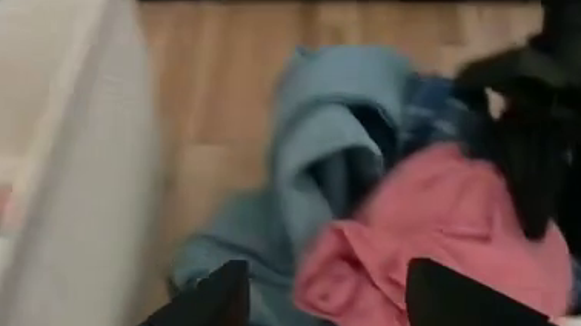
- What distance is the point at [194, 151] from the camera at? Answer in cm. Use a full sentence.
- The distance from the camera to the point at [194, 151] is 47.8 centimeters.
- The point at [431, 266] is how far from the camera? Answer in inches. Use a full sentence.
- Looking through the camera, the point at [431, 266] is about 3.9 inches away.
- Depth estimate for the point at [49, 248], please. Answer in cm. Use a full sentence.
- From the viewpoint of this photo, the point at [49, 248] is 21.4 centimeters away.
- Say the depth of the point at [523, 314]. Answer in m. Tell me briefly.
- The point at [523, 314] sits 0.077 meters from the camera.
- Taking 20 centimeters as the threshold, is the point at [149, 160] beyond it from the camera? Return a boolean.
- True
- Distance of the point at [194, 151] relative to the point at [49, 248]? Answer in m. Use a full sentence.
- Taking depth into account, the point at [49, 248] and the point at [194, 151] are 0.268 meters apart.
